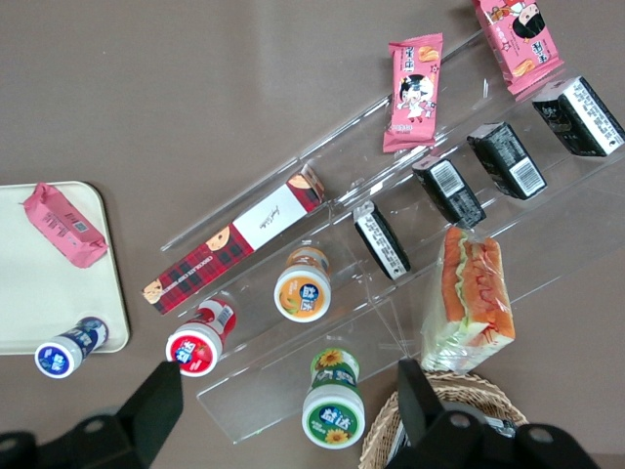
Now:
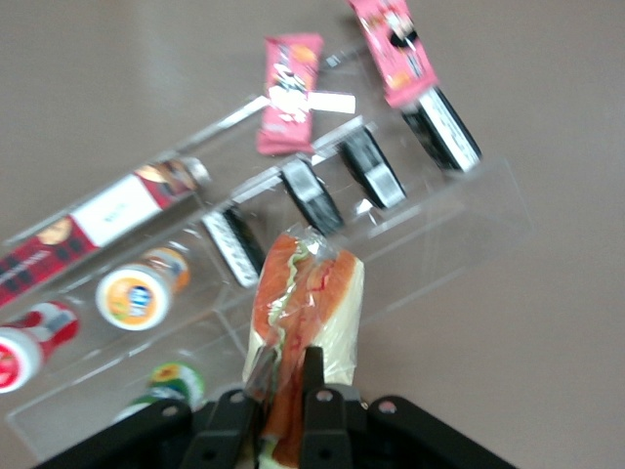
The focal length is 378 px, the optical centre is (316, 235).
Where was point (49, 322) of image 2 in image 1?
[218, 317]
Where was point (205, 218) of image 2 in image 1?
[357, 219]
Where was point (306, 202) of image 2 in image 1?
[451, 199]
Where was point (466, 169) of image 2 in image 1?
[609, 152]
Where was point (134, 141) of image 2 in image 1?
[262, 150]
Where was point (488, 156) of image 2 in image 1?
hidden
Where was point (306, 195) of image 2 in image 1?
[451, 193]
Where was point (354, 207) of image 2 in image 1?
hidden
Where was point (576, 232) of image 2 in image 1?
out of view
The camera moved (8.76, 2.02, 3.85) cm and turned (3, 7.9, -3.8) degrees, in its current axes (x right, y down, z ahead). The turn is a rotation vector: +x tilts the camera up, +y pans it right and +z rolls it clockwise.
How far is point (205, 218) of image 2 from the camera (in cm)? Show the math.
Same point in image 1: (357, 219)
Lens distortion: small
Without the rotation = (357, 219) rotated by (-3, -7.9, 3.8) degrees = (305, 240)
Shift in x = 305 - 205 = 100 px
Pixels from centre = 305 - 316 = -11 px
Depth = (focal length * move right - pixels from centre * move ahead) / shift = (378 * 8.76 - (-11) * 3.85) / 100 = (3311.28 - (-42.35)) / 100 = 3353.63 / 100 = 33.5 cm
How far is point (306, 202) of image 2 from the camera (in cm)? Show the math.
Same point in image 1: (451, 199)
Lens distortion: small
Without the rotation = (451, 199) rotated by (-3, -7.9, 3.8) degrees = (396, 227)
Shift in x = 396 - 306 = 90 px
Pixels from centre = 396 - 316 = 80 px
Depth = (focal length * move right - pixels from centre * move ahead) / shift = (378 * 8.76 - 80 * 3.85) / 90 = (3311.28 - 308) / 90 = 3003.28 / 90 = 33.4 cm
